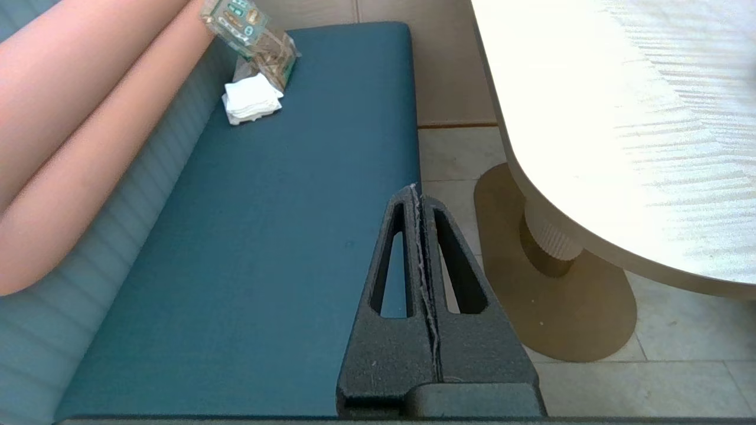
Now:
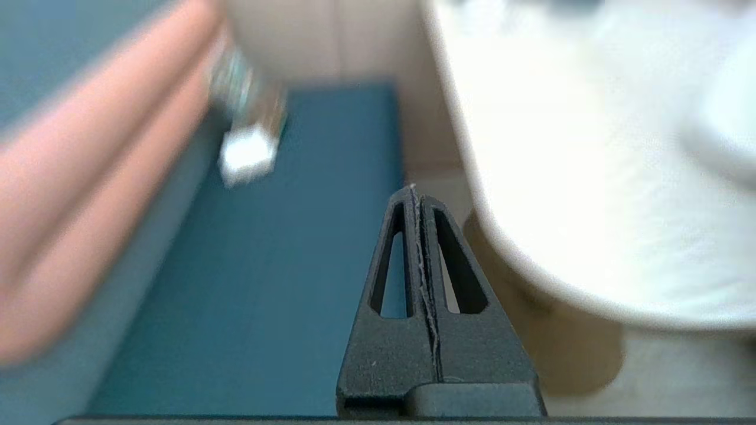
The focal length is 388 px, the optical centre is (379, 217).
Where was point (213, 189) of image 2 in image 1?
[217, 127]
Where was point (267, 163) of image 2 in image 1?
[274, 102]
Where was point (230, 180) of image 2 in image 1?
[236, 118]
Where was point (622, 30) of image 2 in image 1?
out of view
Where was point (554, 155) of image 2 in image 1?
[605, 90]
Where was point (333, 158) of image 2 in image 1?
[345, 100]
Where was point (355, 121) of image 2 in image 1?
[370, 60]
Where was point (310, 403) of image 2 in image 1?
[315, 355]
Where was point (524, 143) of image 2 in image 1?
[569, 76]
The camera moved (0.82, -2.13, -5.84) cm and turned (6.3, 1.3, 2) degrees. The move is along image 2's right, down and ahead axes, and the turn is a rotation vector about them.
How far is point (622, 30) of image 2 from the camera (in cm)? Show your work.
Match in image 1: out of view, so can't triangulate
Depth ≈ 80.3 cm
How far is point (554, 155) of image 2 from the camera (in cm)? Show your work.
Match in image 1: (605, 90)
Lens distortion: small
Without the rotation = (605, 90) rotated by (-6.3, -1.3, -2) degrees = (583, 130)
Parallax in x = 583 - 554 = 29 px
Pixels from centre = 583 - 379 = 204 px
Depth = (focal length * move right - pixels from centre * move ahead) / parallax = (388 * 0.82 - 204 * (-5.84)) / 29 = (318.16 - (-1191.36)) / 29 = 1509.52 / 29 = 52.1 cm
